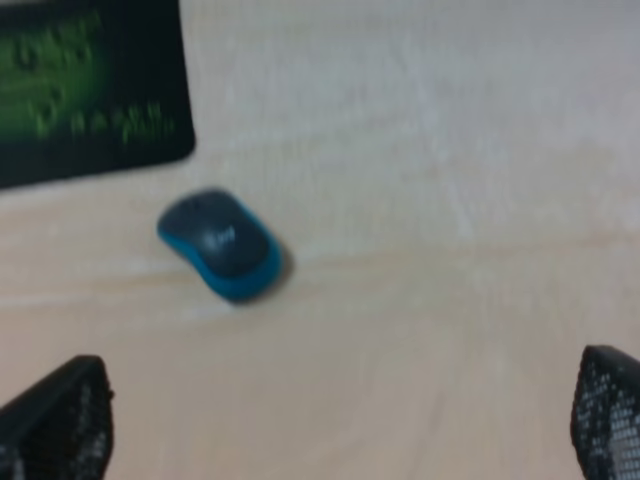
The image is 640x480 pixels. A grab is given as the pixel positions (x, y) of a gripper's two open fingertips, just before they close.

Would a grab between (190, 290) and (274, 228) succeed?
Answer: Yes

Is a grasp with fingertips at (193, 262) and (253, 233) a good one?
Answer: No

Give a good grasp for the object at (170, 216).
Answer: [[177, 279], [265, 215]]

